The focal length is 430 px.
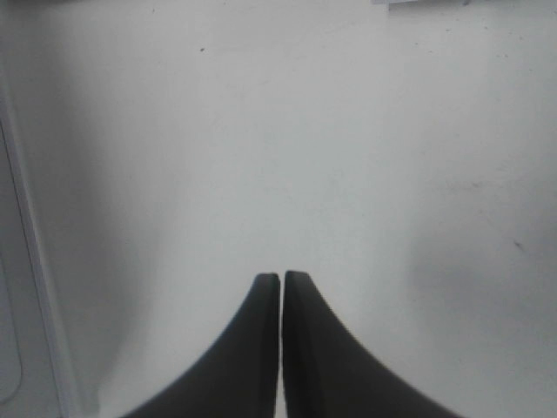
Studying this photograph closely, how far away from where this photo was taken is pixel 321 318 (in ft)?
0.298

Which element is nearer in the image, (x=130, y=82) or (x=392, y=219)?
(x=392, y=219)

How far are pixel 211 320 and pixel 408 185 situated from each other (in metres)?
0.136

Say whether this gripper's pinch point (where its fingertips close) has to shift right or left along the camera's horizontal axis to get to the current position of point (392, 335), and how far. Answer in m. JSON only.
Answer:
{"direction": "right", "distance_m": 0.056}

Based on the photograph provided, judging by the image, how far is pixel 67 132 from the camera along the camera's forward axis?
324mm

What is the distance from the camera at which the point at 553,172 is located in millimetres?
197

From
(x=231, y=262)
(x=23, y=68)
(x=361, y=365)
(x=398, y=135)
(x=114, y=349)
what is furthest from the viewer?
(x=23, y=68)

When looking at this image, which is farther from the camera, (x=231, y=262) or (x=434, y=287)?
(x=231, y=262)

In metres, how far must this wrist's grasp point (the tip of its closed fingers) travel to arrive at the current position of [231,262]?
0.138

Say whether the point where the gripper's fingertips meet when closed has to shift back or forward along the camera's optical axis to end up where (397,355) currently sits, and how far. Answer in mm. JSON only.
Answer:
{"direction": "forward", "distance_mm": 92}

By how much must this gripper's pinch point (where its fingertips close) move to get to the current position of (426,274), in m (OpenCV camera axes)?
(0.071, 0.009, 0.092)

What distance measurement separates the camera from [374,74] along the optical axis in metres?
0.236

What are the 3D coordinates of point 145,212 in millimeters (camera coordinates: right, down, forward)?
(-87, 14, 285)

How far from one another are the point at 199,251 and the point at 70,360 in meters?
0.122

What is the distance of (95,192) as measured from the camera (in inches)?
12.01

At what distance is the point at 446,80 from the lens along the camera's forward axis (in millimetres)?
220

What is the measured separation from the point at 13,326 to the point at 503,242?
31.5 cm

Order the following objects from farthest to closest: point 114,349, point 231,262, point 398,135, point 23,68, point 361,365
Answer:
1. point 23,68
2. point 114,349
3. point 231,262
4. point 398,135
5. point 361,365

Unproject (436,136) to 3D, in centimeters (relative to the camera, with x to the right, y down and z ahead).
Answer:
(7.9, -2.8, 21.9)

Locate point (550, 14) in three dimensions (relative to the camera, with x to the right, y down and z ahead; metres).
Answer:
(0.127, -0.083, 0.205)

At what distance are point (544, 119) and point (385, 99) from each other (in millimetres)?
73

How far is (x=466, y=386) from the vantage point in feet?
0.655

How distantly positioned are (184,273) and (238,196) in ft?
0.192

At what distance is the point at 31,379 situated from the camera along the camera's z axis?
0.299 metres

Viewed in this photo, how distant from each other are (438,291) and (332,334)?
0.143 meters

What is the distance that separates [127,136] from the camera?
0.300 meters

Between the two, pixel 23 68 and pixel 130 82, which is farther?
pixel 23 68
